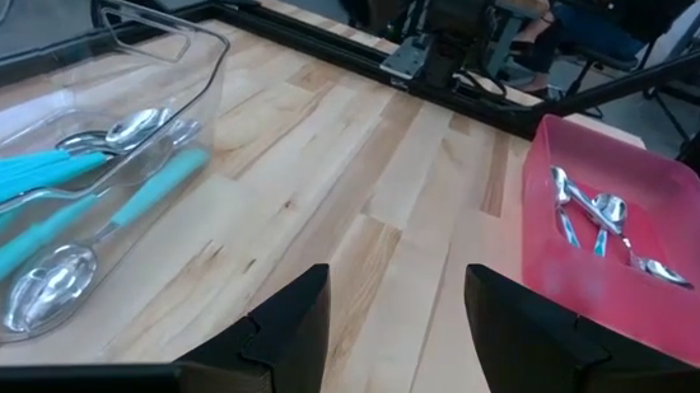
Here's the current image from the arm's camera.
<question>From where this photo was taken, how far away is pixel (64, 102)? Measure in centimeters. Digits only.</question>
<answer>40.4</answer>
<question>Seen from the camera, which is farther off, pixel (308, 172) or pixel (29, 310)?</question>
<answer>pixel (308, 172)</answer>
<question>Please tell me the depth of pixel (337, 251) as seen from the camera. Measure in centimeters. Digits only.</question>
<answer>33.7</answer>
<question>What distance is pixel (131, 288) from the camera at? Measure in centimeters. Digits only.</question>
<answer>26.9</answer>
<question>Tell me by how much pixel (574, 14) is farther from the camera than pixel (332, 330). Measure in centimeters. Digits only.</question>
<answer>166.5</answer>
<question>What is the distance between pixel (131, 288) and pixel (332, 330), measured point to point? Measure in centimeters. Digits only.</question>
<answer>13.5</answer>
